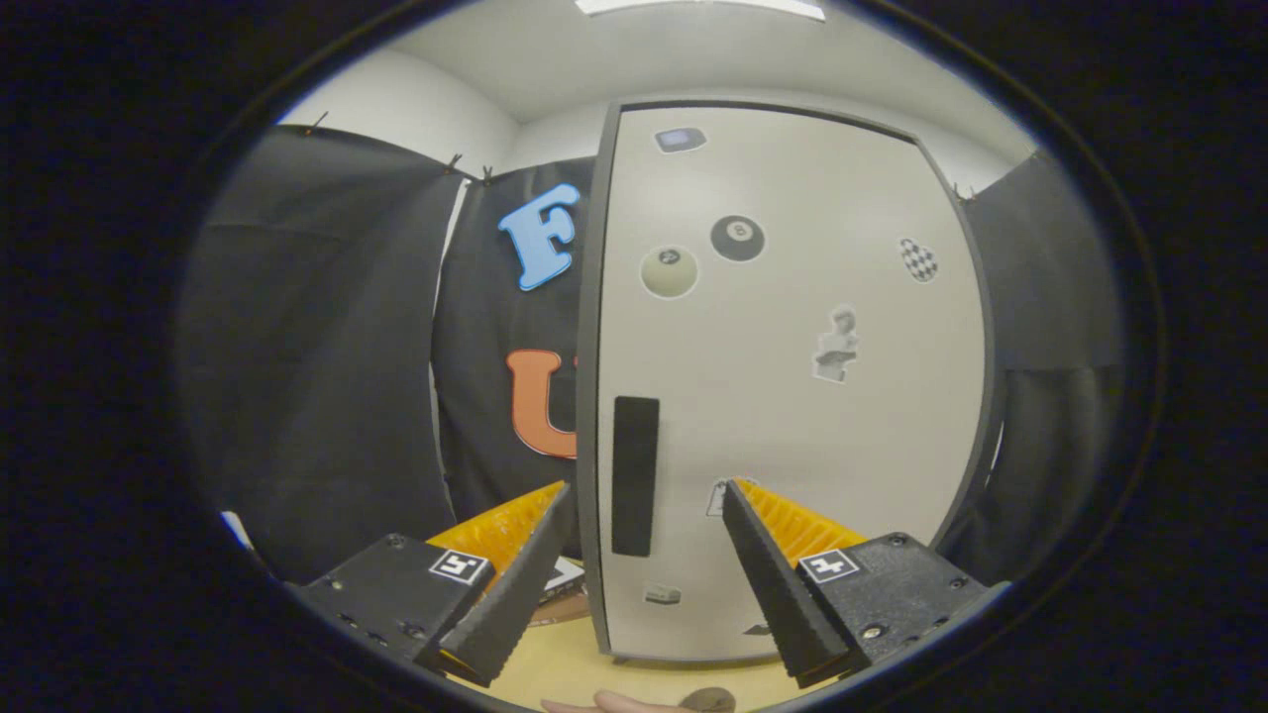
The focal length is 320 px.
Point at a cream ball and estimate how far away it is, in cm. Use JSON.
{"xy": [669, 271], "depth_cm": 24.1}
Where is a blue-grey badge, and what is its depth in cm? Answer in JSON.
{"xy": [680, 140], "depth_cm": 24.5}
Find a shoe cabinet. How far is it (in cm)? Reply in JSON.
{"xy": [792, 395], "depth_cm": 22.3}
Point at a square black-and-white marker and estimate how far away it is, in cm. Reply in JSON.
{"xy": [459, 566], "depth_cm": 6.2}
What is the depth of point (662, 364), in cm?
24.0
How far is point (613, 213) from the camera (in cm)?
25.2
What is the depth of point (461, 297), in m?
0.833
